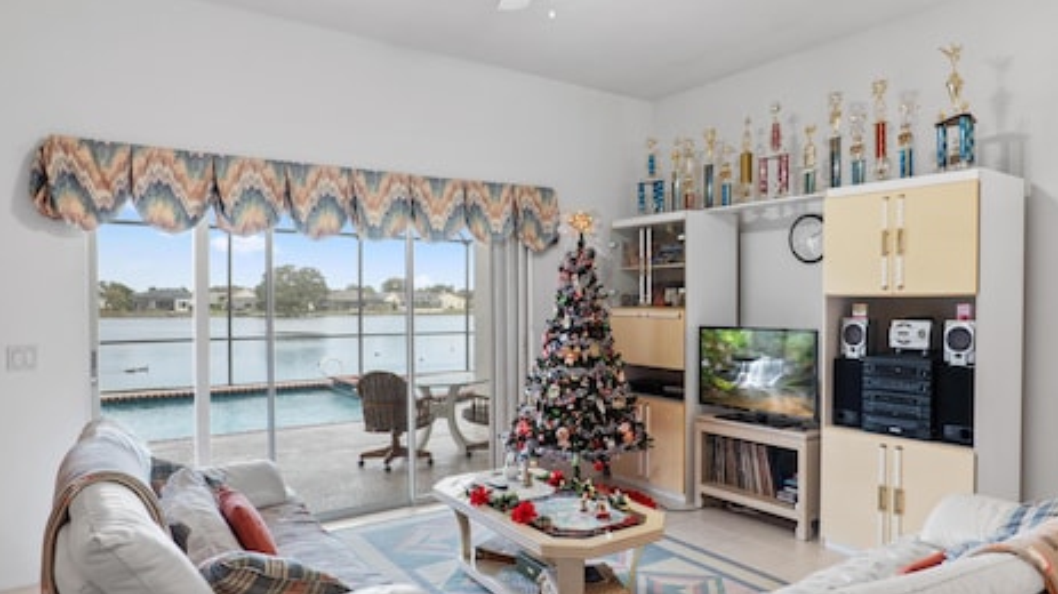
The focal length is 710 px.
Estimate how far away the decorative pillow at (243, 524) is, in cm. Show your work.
Endpoints: (224, 486), (265, 554)
True size: about 27.5 cm
Size in pixels = sqrt((265 - 224)^2 + (554 - 486)^2) = 79 px
Distance = focal length * true size / size in pixels = 710 * 27.5 / 79 = 247.2 cm
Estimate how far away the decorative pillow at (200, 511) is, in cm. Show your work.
Endpoints: (179, 468), (218, 555)
True size: about 31.6 cm
Size in pixels = sqrt((218 - 179)^2 + (555 - 468)^2) = 95 px
Distance = focal length * true size / size in pixels = 710 * 31.6 / 95 = 236.2 cm
